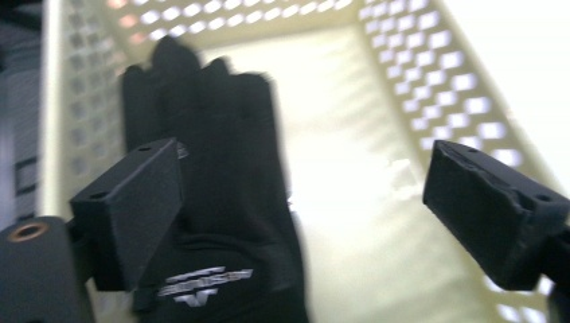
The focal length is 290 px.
Measure how much further back the point at column 254, row 112 is relative to the point at column 59, row 193. Use inches. Return JSON.
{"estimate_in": 2.8}
Need depth of the point at column 507, row 19 from the camera. Use inches. Return JSON.
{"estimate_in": 10.7}
camera to the point at column 217, row 237 distance pls
Use inches. Return JSON.
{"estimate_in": 5.6}
Next: depth of the point at column 356, row 81 minus depth of the point at column 243, row 268. Use inches. Return JSON.
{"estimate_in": 3.6}
What's the camera's distance to the point at column 136, row 70? Use inches. Return JSON.
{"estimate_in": 7.8}
Report the point-to-point distance between the point at column 136, row 70 and the point at column 356, row 81. Use inches. Return JSON.
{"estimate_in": 6.4}
